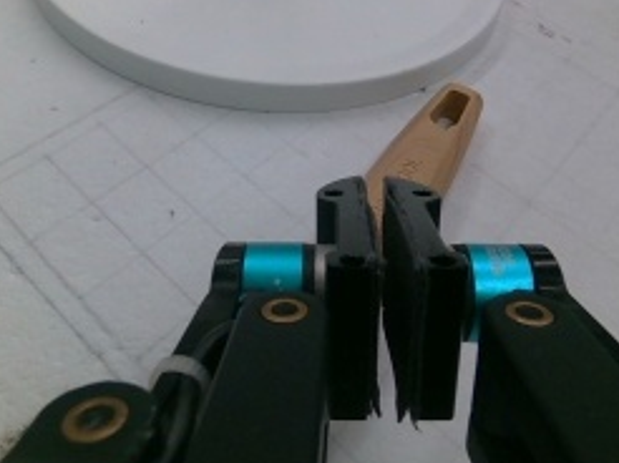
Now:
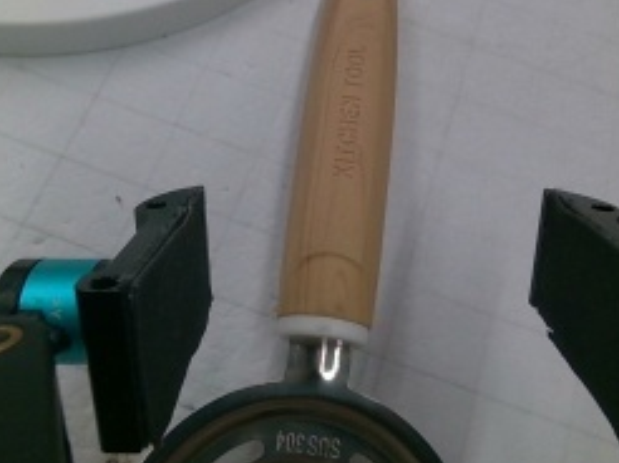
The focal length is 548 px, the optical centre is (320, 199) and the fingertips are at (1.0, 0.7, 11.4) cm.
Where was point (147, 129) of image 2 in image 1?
[221, 171]
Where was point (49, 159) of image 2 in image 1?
[136, 165]
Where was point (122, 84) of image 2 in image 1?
[218, 133]
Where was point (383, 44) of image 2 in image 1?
[440, 165]
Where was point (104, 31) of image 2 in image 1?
[223, 91]
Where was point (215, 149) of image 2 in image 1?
[266, 205]
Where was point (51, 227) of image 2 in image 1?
[111, 213]
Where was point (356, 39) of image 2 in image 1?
[416, 154]
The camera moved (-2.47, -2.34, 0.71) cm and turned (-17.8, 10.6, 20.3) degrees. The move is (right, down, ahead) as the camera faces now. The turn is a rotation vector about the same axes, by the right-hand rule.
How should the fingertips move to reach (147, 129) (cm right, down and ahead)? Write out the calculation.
Same point in image 1: (221, 171)
Lens distortion: small
Without the rotation = (221, 171) rotated by (17.8, -10.6, -20.3) degrees = (67, 50)
Shift in x = 67 - 147 = -80 px
Pixels from centre = 67 - 320 = -253 px
Depth = (focal length · move right - pixels from centre · move ahead) / shift = (548 · (-2.47) - (-253) · 0.71) / (-80) = (-1353.56 - (-179.63)) / (-80) = -1173.93 / (-80) = 14.7 cm
Right of the camera = (x - centre x) · depth / focal length = (147 - 320) · 14.7 / 548 = -4.6 cm
Down from the camera = (y - centre y) · depth / focal length = (129 - 199) · 14.7 / 548 = -1.9 cm
Offset = (right, down, depth) - fingertips = (-4.6, -1.9, 14.7) - (1.0, 0.7, 11.4) = (-5.6, -2.6, 3.3) cm
Between the fingers? no
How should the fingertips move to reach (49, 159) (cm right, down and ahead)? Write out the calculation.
Same point in image 1: (136, 165)
Lens distortion: small
Without the rotation = (136, 165) rotated by (17.8, -10.6, -20.3) degrees = (-31, 75)
Shift in y = 75 - 159 = -84 px
Pixels from centre = 75 - 199 = -124 px
Depth = (focal length · move down - pixels from centre · move ahead) / shift = (548 · (-2.34) - (-124) · 0.71) / (-84) = (-1282.32 - (-88.04)) / (-84) = -1194.28 / (-84) = 14.2 cm
Right of the camera = (x - centre x) · depth / focal length = (49 - 320) · 14.2 / 548 = -7.0 cm
Down from the camera = (y - centre y) · depth / focal length = (159 - 199) · 14.2 / 548 = -1.0 cm
Offset = (right, down, depth) - fingertips = (-7.0, -1.0, 14.2) - (1.0, 0.7, 11.4) = (-8.0, -1.7, 2.8) cm
Between the fingers? no
